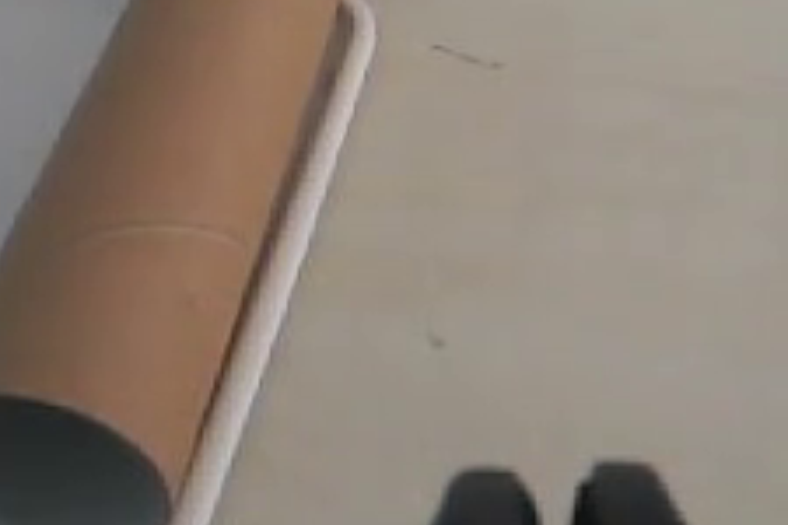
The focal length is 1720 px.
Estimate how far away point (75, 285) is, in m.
0.332
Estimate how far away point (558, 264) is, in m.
0.413
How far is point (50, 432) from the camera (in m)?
0.351
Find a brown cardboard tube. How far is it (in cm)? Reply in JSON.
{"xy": [89, 306], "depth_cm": 32.9}
